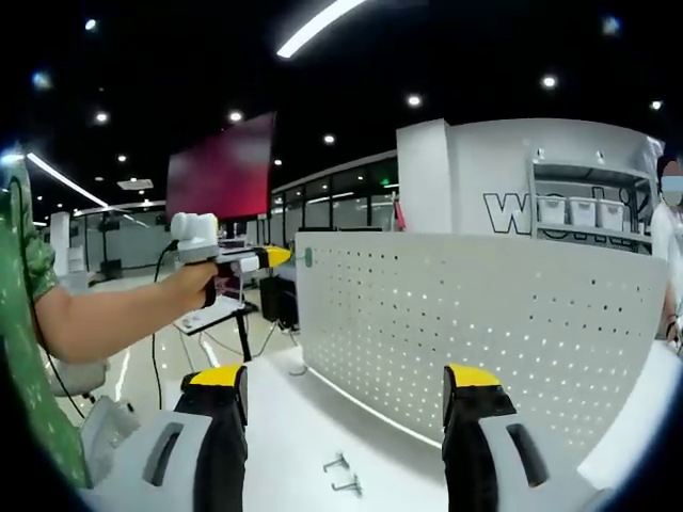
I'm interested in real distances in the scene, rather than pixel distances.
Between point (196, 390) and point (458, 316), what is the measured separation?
28.9cm

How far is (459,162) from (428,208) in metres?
0.765

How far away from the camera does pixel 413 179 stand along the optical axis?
8.486ft

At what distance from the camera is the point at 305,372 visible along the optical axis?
1.828 ft

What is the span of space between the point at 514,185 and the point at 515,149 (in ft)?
1.447

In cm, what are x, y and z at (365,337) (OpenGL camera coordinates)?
(3.7, -13.7, -39.9)

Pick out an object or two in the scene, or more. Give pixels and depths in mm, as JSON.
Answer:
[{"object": "tabletop", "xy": [310, 427], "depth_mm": 359}, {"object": "pegboard", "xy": [481, 332], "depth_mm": 241}]

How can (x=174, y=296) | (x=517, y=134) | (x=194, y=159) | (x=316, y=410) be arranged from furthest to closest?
1. (x=517, y=134)
2. (x=194, y=159)
3. (x=316, y=410)
4. (x=174, y=296)

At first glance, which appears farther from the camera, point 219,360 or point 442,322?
point 219,360

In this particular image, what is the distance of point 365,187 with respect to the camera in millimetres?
4080

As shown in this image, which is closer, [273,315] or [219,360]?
[219,360]

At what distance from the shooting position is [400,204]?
2.772 meters

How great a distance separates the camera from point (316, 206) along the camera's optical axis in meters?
5.015

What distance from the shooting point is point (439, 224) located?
242.1 centimetres

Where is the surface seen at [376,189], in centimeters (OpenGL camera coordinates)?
(56.2, 135.0, -392.1)

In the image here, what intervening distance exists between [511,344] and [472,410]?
9.04 inches

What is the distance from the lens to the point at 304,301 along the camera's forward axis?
0.542 m

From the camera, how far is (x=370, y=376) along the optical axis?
397mm
